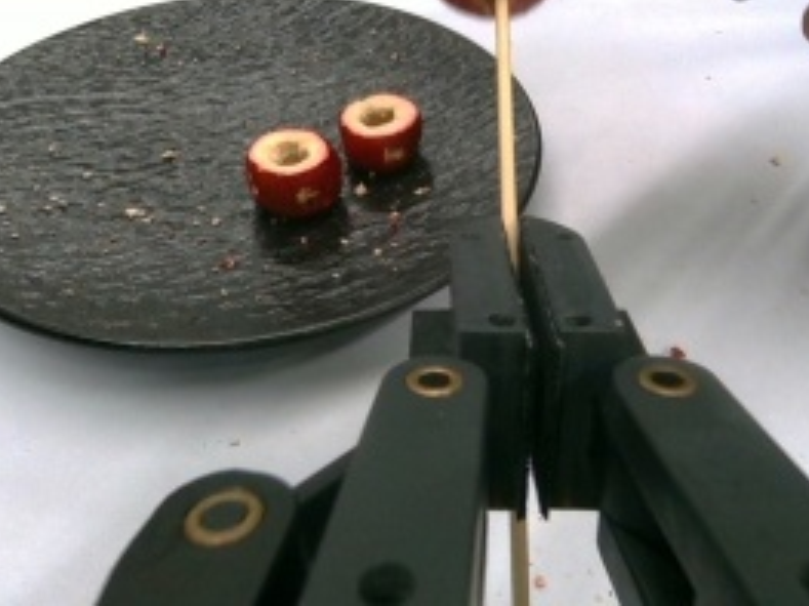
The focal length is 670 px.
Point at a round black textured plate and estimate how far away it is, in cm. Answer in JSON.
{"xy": [87, 223], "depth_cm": 20.8}
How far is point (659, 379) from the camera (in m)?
0.07
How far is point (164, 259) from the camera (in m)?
0.20
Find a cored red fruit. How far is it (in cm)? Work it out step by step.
Pixel: (382, 121)
Edges: (342, 133), (419, 133)
Span in the image = 419 − 342 = 77 px
True span ≈ 2.7 cm
Depth = focal length × true span ÷ span in the image = 670 × 2.7 ÷ 77 = 23.5 cm
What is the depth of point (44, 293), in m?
0.17
